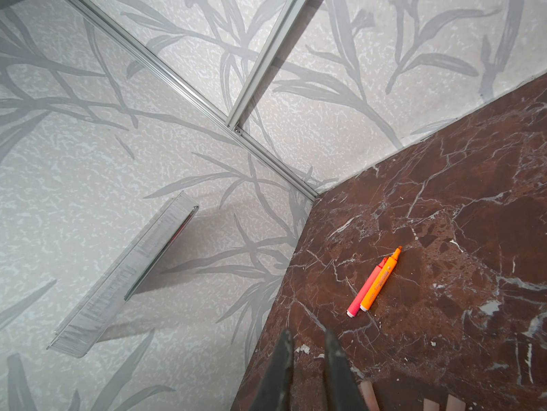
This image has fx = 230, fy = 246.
Answer left or right: which side of the hand is the printed orange pen seen at (392, 261) on in the photo?
Answer:
Right
In the camera's frame, what displacement brings the printed orange pen seen at (392, 261) to where the red-pink pen seen at (353, 309) is? Give left/right, up/down and forward/back. Round it.
Answer:
Left 3 inches, down 3 inches and forward 0 inches
